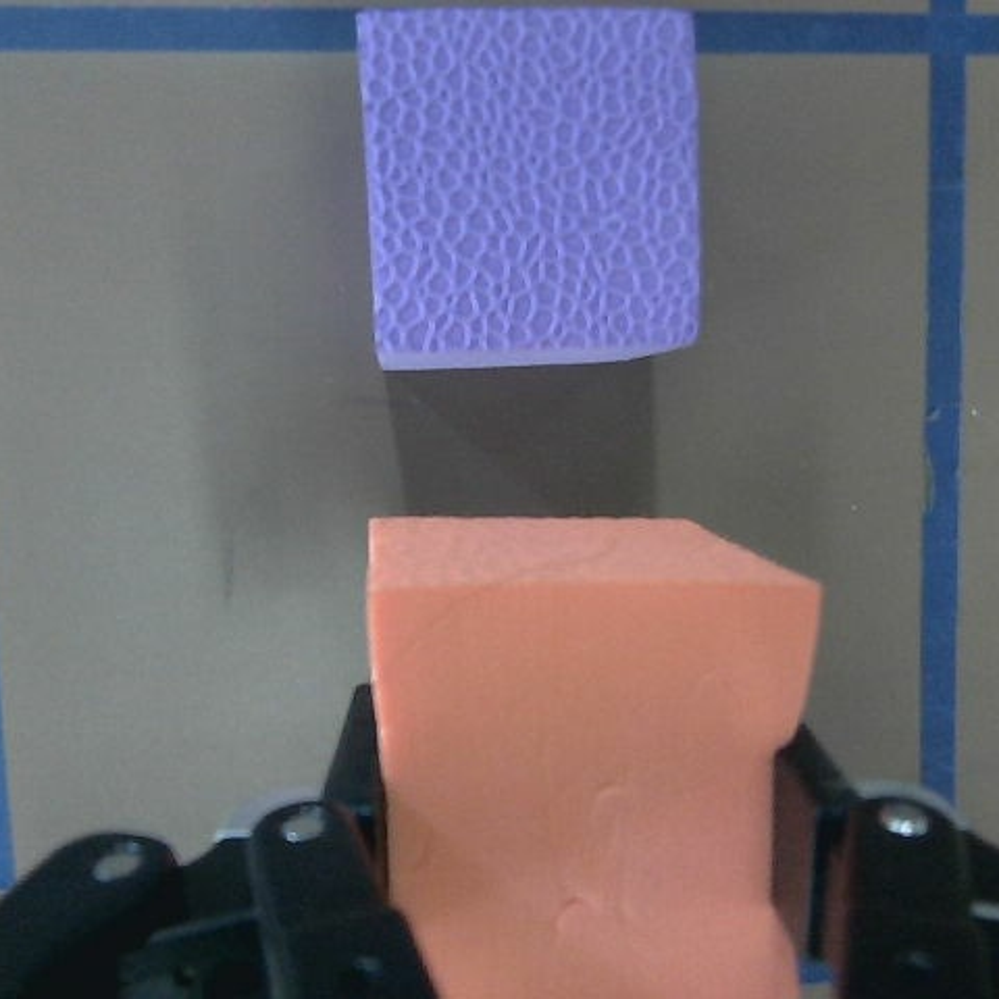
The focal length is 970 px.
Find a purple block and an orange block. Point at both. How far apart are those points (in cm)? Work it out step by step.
Purple block: pixel (535, 198), depth ≈ 16.9 cm
Orange block: pixel (592, 681), depth ≈ 12.6 cm
Offset across the image ≈ 7.6 cm
Depth offset = 16.9 - 12.6 = 4.3 cm
Total distance = sqrt(offset across the image^2 + depth offset^2) = sqrt(7.6^2 + 4.3^2) = 8.7 cm
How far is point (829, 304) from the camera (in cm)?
24.4
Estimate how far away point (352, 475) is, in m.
0.235
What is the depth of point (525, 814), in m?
0.127
